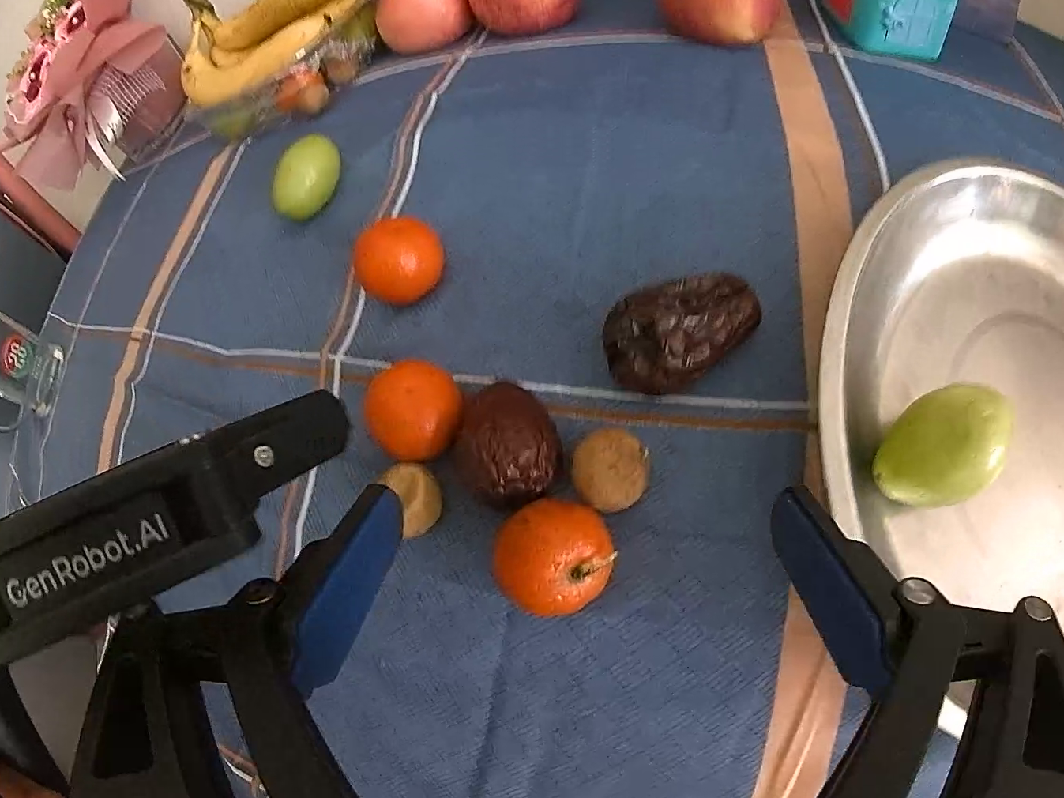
Question: Let's figure out how wide the dark brown wrinkled fruit @ (666,332) is. (Unit: m)
Answer: 0.034 metres

Question: The dark brown wrinkled fruit @ (666,332) is how far from the camera? (Unit: m)
Answer: 0.144 metres

Question: What's the 3D distance the teal box @ (916,4) to the silver plate @ (978,272)? (Unit: m)
Answer: 0.172 metres

